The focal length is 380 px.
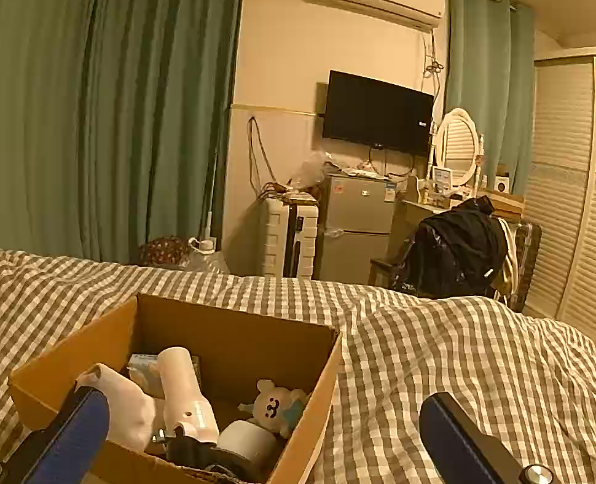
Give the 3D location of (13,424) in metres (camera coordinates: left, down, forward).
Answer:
(0.278, 0.173, 0.260)

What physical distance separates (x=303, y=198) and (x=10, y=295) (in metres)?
1.701

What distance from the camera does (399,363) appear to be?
1.286 feet

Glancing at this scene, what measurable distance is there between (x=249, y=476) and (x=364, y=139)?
2294 millimetres

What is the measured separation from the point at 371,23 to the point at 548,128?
1.530 meters

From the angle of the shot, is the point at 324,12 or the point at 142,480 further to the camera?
the point at 324,12

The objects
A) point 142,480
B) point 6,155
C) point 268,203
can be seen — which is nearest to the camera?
point 142,480

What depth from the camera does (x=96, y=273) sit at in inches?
21.76

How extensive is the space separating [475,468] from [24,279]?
545mm

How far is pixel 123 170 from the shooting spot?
2.148 m

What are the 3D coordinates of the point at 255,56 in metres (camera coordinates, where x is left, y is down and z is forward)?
(0.238, -1.161, 2.155)

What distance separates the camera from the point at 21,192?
51.21 inches

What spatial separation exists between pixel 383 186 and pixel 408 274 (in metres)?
0.765

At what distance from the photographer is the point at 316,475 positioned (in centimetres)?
27.0

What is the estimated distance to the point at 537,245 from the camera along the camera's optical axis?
7.601 feet

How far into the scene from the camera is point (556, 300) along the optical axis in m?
2.224

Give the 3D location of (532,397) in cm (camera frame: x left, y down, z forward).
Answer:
(-26.5, 16.1, 33.6)

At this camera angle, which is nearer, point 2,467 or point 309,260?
point 2,467

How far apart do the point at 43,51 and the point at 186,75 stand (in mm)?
977

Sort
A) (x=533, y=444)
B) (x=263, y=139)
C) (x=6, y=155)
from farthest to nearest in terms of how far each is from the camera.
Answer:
(x=263, y=139) > (x=6, y=155) > (x=533, y=444)

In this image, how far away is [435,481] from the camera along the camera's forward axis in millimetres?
233

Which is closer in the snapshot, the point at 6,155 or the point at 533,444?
the point at 533,444

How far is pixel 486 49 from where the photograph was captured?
90.75 inches
